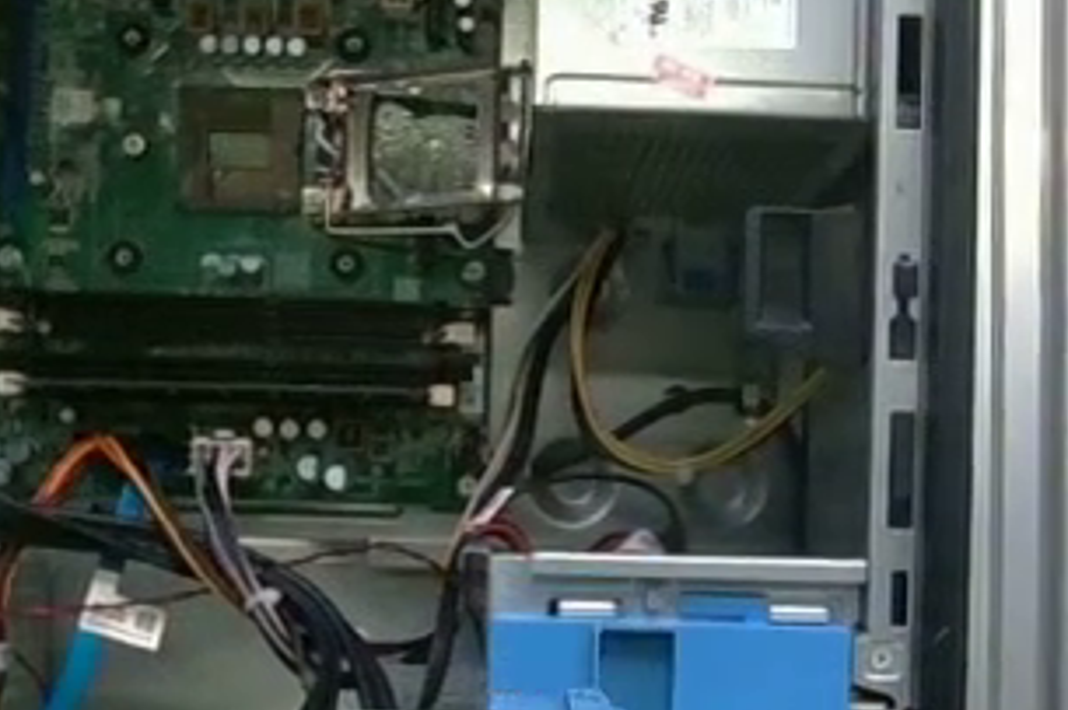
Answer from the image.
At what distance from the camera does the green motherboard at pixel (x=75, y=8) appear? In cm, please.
approximately 46.8 cm
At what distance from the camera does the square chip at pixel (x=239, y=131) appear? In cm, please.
approximately 46.5 cm
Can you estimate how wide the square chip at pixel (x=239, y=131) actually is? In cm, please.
approximately 4.0 cm
